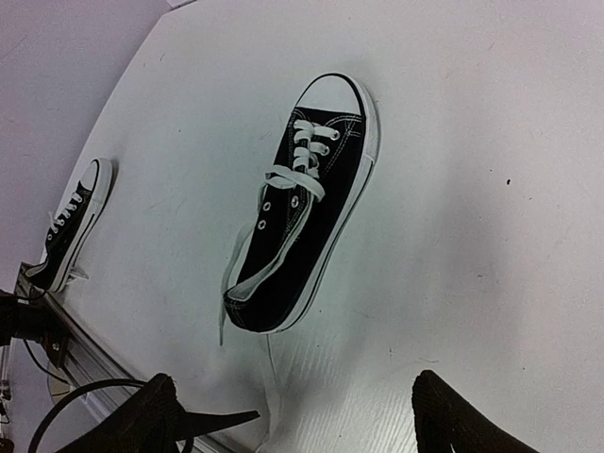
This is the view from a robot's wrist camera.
1. Depth reading at the sneaker located at x=304, y=220 in centimetres?
approximately 24.7 centimeters
2. Depth reading at the point at x=240, y=123 in centimetres?
approximately 38.3 centimeters
3. Tell me the distance between the point at x=178, y=389 and the sneaker located at x=304, y=220. Measure in centimetres.
approximately 22.9 centimeters
4. How long would a straight line from the point at x=240, y=123 to the point at x=202, y=346 be in centimetres?
approximately 26.2 centimeters
5. Need depth of the point at x=202, y=346 from the camera. Measure in centimetres.
approximately 30.7 centimeters
6. Out of the point at x=232, y=13 and the point at x=188, y=161, which is closer in?
the point at x=188, y=161
